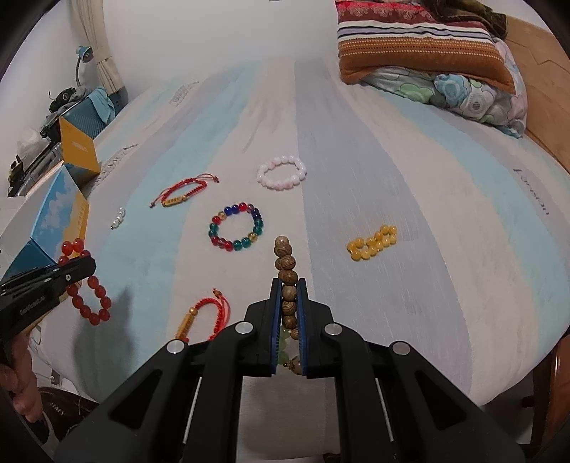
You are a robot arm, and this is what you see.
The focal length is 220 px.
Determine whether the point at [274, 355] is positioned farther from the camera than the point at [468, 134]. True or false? False
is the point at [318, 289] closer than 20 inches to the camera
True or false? True
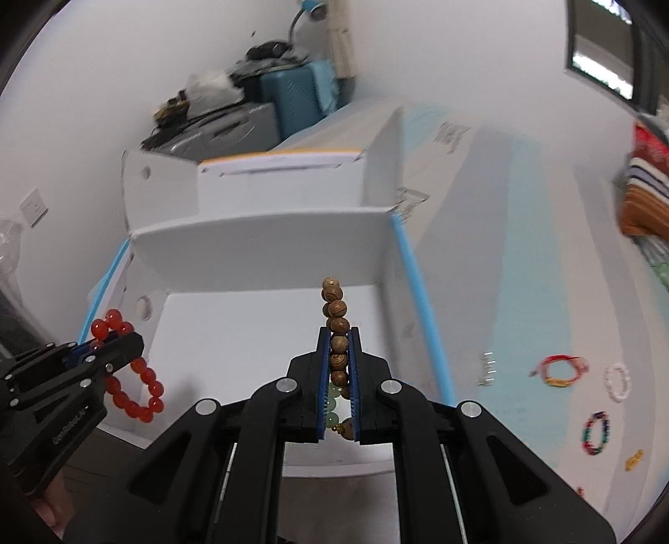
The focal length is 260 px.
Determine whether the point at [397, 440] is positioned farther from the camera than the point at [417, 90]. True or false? False
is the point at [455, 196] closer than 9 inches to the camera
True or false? False
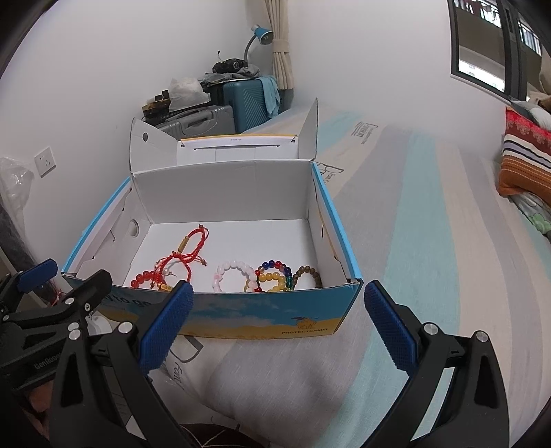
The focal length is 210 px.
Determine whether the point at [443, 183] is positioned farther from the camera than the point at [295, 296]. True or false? True
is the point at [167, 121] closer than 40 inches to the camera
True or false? True
